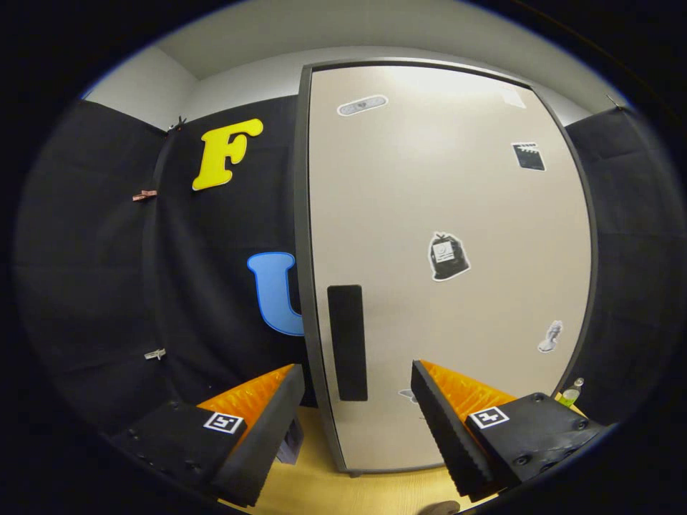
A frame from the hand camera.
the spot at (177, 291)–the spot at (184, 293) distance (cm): 3
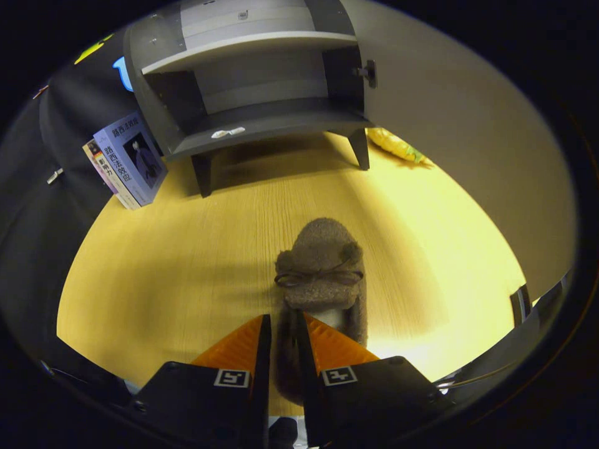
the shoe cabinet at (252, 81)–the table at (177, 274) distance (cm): 56
